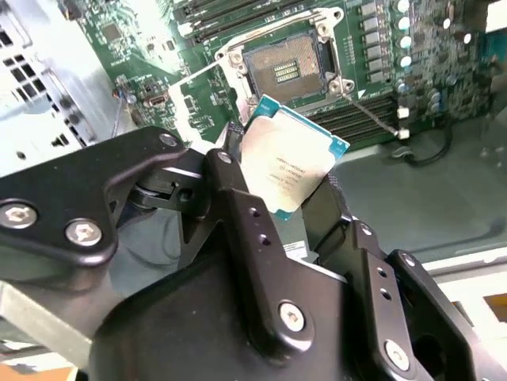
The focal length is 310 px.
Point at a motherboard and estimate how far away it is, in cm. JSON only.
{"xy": [191, 65], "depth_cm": 25.7}
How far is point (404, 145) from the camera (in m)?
0.284
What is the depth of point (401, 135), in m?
0.268
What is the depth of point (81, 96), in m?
0.289
